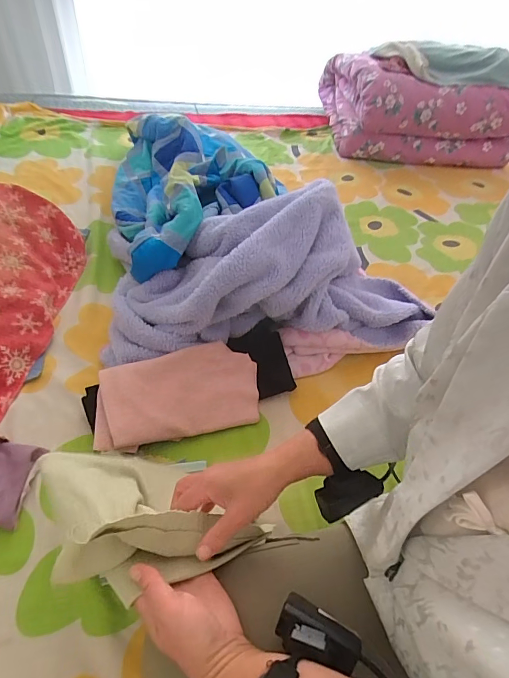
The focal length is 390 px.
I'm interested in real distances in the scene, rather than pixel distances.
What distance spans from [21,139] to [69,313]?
82.5 centimetres

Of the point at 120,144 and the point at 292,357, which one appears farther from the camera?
the point at 120,144

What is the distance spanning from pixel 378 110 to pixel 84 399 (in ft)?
4.071

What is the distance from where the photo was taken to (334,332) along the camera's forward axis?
0.752 meters

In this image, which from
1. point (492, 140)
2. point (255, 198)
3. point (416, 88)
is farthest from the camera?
point (492, 140)

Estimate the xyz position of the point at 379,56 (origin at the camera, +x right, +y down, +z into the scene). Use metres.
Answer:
(0.422, -0.952, 1.330)

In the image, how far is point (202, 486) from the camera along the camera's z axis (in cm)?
40.4

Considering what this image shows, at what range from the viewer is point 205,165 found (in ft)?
3.032

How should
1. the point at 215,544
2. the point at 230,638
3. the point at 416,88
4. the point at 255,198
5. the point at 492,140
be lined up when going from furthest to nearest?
the point at 492,140 → the point at 416,88 → the point at 255,198 → the point at 215,544 → the point at 230,638

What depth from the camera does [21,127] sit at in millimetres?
1285

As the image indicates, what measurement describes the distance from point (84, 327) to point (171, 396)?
28.2cm

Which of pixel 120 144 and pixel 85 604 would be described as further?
pixel 120 144

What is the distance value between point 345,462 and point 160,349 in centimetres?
39.7

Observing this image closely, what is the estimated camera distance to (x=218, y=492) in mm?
395

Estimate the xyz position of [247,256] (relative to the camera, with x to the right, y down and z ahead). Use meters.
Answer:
(-0.011, -0.134, 0.639)

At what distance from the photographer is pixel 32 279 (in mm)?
782

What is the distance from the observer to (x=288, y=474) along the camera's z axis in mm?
399

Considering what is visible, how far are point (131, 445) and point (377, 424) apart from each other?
1.243ft

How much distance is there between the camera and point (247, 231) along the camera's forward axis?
0.706 m

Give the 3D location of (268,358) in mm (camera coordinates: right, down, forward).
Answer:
(26, 37, 737)

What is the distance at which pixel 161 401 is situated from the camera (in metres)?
0.629

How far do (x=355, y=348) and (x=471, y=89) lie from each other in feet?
3.642
